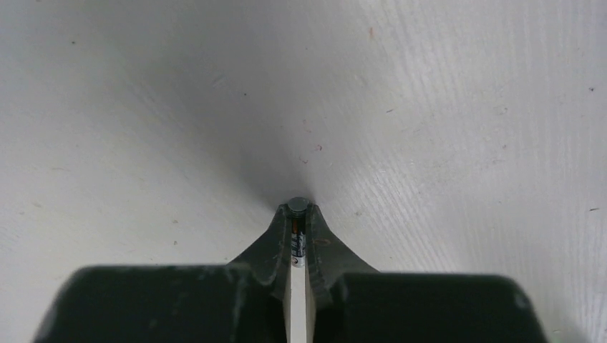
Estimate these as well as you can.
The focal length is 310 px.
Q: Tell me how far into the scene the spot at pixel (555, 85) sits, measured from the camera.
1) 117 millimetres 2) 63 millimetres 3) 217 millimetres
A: 1) 117 millimetres
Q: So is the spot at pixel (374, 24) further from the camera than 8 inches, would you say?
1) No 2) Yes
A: 1) No
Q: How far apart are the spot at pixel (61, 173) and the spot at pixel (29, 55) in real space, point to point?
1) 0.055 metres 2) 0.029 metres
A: 1) 0.055 metres
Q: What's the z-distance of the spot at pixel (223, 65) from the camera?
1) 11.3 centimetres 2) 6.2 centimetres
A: 1) 11.3 centimetres
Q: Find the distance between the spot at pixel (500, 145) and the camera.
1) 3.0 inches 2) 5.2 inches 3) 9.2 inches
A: 2) 5.2 inches
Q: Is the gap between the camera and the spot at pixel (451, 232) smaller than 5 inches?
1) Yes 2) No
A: 2) No
